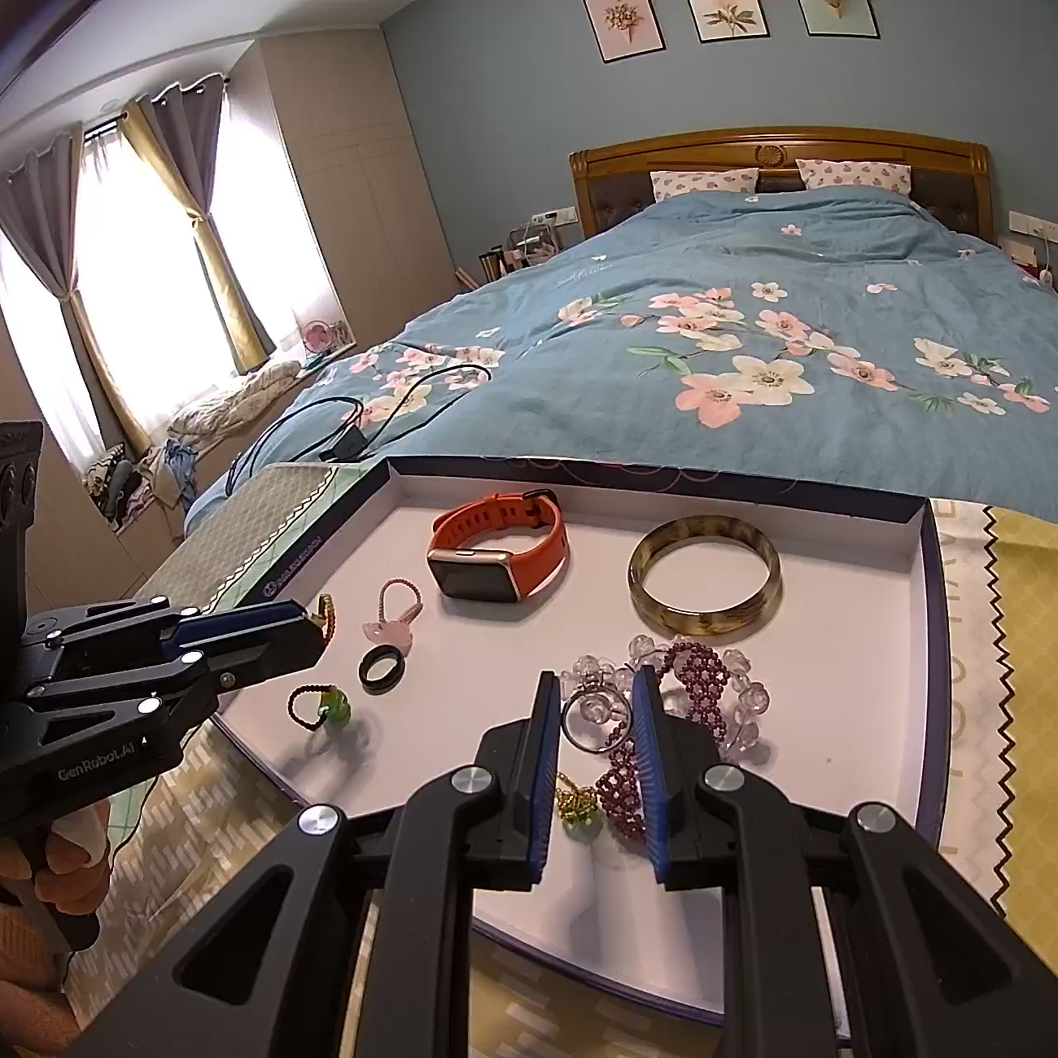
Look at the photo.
Prompt: Tell me the width of the orange-strapped watch in the real world.
A: 5.4 in
B: 2.4 in
C: 8.1 in
D: 3.6 in
Response: B

Prompt: I want to know how far the orange-strapped watch is from the camera.
A: 4.3 in
B: 8.1 in
Response: B

